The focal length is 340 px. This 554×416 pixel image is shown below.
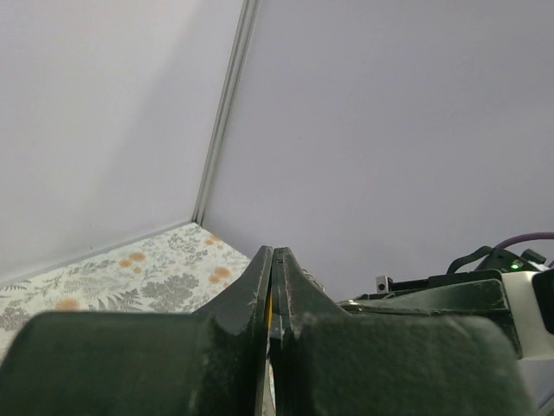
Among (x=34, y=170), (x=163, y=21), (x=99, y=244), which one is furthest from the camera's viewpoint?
(x=99, y=244)

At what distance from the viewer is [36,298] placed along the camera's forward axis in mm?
652

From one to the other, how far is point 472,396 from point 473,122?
77.9cm

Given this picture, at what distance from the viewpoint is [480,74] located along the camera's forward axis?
0.655m

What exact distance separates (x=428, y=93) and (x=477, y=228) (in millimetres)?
308

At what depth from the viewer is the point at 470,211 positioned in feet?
2.357

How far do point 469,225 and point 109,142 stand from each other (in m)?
0.805

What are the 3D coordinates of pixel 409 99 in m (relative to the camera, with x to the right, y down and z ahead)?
(0.284, -0.248, 0.733)

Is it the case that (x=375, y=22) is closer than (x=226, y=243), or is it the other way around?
(x=375, y=22)

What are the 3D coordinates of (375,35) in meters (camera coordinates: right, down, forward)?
(0.213, -0.391, 0.738)

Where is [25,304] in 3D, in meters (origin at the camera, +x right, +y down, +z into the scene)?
(-0.483, 0.175, 0.633)

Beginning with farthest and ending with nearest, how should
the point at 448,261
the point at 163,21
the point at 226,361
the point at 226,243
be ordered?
the point at 226,243 > the point at 448,261 > the point at 163,21 > the point at 226,361

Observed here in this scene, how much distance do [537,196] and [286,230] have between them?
58.6cm

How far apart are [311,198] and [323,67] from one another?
0.331m

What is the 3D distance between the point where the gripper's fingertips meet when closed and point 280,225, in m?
0.831

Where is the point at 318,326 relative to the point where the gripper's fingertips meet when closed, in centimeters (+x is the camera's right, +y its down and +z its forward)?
(0.8, -0.7, -11.6)

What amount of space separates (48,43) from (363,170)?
0.670m

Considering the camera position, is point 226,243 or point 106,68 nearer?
point 106,68

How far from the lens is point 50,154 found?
0.636 metres

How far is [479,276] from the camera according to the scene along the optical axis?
9.57 inches

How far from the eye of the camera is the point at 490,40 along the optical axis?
0.635 metres

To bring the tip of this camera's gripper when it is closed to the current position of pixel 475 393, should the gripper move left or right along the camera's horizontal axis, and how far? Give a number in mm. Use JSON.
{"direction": "right", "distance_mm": 21}

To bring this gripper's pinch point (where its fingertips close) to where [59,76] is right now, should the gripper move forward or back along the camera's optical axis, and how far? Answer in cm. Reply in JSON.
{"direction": "forward", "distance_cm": 43.6}

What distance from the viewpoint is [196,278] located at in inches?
33.59

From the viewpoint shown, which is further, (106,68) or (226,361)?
(106,68)

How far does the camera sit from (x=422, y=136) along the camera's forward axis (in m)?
0.735

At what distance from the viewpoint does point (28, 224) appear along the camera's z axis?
663 mm
